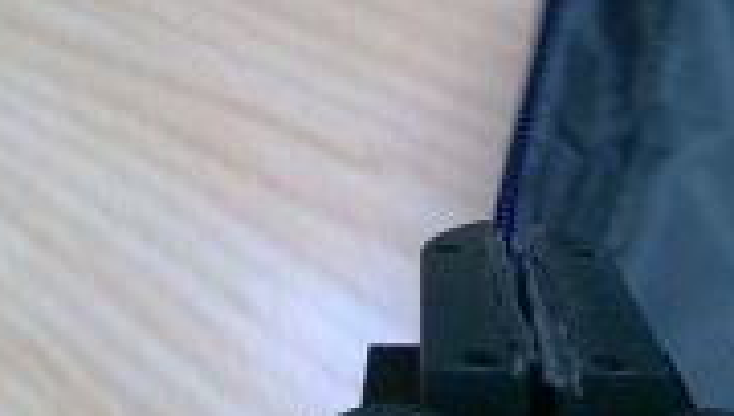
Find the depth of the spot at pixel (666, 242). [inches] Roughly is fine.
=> 7in.
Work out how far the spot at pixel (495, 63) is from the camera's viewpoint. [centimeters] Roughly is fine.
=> 21cm.
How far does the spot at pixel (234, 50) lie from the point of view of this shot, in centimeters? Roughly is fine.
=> 22cm.
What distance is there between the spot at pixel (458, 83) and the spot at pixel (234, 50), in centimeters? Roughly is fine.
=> 6cm.
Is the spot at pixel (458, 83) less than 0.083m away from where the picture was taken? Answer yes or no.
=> No.
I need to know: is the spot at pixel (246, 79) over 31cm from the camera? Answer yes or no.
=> No.
